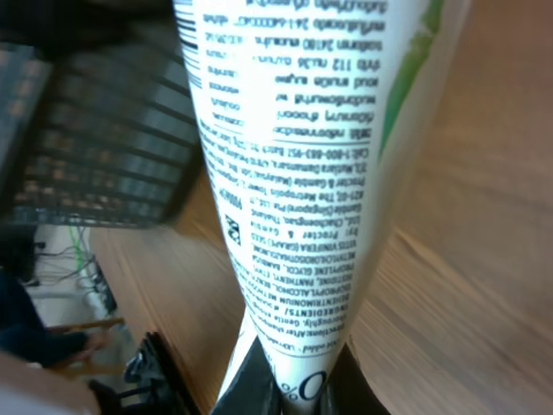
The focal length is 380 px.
Distance of the surface at x=190, y=130 from camera < 1.2 m?
Options: Yes | No
Yes
Is the surface at x=371, y=297 in excess of 0.75 m from the lens?
Options: Yes | No
No
I'd like the distance from the camera to the surface at x=175, y=53.
Options: 0.236 m | 0.511 m | 1.105 m | 2.392 m
0.511 m
Give me the depth of the surface at x=28, y=364.
Options: 0.378 m | 0.722 m
0.378 m
Check which of the surface at x=137, y=205 and the surface at x=515, y=55 is farther from the camera.
Options: the surface at x=515, y=55 | the surface at x=137, y=205
the surface at x=137, y=205
how far away is the surface at x=528, y=165 from the camera in this shot
Options: 0.207 m | 0.454 m | 0.306 m
0.306 m
